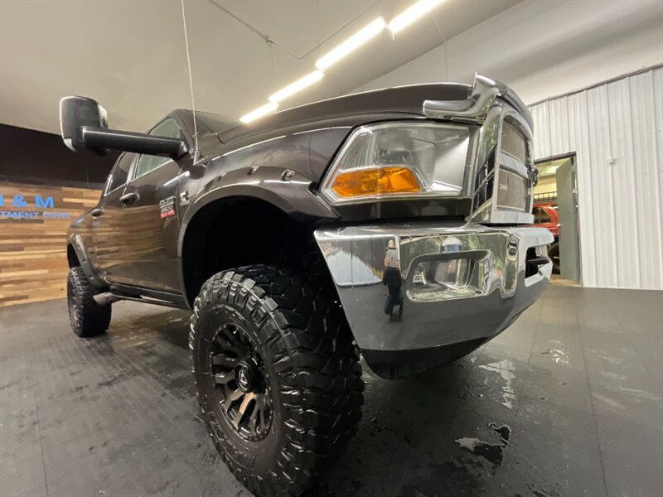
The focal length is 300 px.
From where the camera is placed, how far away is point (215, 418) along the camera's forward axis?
1148mm

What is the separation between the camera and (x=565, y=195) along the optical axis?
5004mm

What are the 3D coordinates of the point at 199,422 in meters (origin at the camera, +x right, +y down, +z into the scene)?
(-0.64, 0.84, 1.45)

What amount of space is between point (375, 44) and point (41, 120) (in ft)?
22.8

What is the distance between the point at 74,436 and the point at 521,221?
86.5 inches

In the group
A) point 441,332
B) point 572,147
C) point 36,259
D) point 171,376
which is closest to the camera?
point 441,332

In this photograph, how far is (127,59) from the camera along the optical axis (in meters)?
4.66

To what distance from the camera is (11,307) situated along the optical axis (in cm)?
571

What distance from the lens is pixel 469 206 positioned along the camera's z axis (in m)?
0.86

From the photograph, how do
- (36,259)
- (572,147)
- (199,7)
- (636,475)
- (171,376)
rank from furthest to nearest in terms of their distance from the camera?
(36,259) > (572,147) > (199,7) > (171,376) > (636,475)

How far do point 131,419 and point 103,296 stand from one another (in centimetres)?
139

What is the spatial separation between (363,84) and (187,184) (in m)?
6.27

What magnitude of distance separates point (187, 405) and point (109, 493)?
1.80 feet

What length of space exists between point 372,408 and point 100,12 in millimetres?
5315

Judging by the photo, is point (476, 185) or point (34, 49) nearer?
point (476, 185)

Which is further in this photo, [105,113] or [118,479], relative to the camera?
[105,113]

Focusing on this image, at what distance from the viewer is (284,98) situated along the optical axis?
6281 millimetres

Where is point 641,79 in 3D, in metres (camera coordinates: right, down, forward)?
(4.14, -2.26, 3.99)

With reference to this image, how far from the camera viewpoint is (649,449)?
113 centimetres

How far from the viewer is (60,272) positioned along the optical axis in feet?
21.7

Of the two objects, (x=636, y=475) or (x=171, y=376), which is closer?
(x=636, y=475)

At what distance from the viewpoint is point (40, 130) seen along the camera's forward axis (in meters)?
6.66

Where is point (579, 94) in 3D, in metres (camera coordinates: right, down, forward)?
(3.68, -2.28, 4.44)
